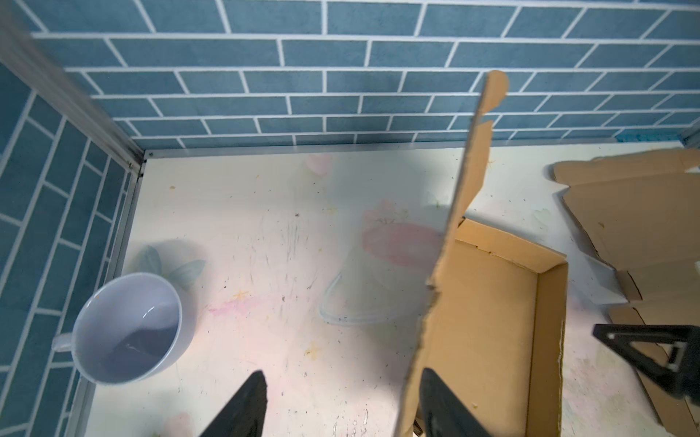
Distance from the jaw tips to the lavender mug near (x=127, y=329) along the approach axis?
approximately 18.8 centimetres
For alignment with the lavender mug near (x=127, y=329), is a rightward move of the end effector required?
nope
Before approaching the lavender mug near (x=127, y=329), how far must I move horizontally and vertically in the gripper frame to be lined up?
left 28.6 centimetres, down 16.2 centimetres
